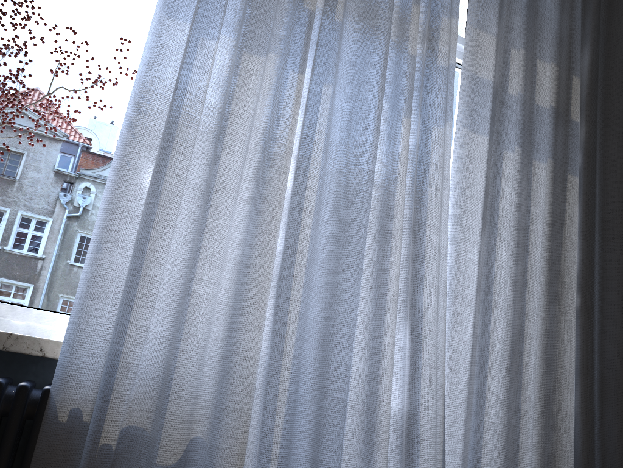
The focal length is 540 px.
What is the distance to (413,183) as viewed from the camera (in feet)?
4.80

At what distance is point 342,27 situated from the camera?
1.48 m

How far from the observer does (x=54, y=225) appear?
1.48m

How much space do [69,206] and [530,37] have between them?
151 cm

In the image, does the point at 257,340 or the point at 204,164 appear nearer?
the point at 257,340

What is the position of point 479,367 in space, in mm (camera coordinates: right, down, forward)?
(437, 326, 1406)

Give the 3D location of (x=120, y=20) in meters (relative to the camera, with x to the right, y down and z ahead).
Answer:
(-0.59, -0.68, 1.66)

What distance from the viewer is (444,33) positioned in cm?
157

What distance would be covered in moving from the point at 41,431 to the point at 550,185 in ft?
5.01

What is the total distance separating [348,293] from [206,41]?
685 mm

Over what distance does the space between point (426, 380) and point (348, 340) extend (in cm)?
22

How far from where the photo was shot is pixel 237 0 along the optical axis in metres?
1.39

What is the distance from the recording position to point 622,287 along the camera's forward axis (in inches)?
65.4

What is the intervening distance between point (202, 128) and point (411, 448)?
0.90 m

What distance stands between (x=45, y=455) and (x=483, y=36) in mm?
1619

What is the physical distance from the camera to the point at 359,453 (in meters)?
1.23

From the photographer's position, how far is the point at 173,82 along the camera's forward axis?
4.18ft

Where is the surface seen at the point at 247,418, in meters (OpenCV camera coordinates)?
(-0.13, 0.37, 1.14)

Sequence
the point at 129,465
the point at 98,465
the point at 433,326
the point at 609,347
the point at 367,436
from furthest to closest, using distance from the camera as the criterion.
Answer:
the point at 609,347 > the point at 433,326 > the point at 367,436 > the point at 129,465 > the point at 98,465

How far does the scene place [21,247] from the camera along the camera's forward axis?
1.44 meters

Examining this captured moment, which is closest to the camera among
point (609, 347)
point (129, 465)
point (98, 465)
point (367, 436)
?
point (98, 465)

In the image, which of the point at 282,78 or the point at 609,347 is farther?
the point at 609,347

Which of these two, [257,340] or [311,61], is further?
[311,61]
